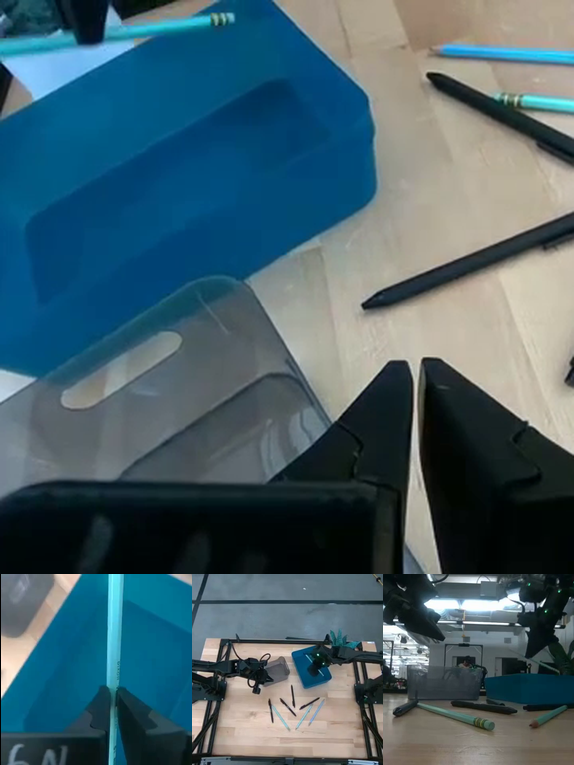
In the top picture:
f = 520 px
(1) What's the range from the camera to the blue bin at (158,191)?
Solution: I'd estimate 397 mm.
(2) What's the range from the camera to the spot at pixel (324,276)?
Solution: I'd estimate 307 mm.
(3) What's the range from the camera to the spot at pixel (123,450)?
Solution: I'd estimate 275 mm.
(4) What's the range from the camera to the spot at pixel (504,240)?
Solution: I'd estimate 275 mm.
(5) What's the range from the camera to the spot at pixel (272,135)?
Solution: I'd estimate 389 mm.
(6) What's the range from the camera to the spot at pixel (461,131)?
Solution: I'd estimate 328 mm.
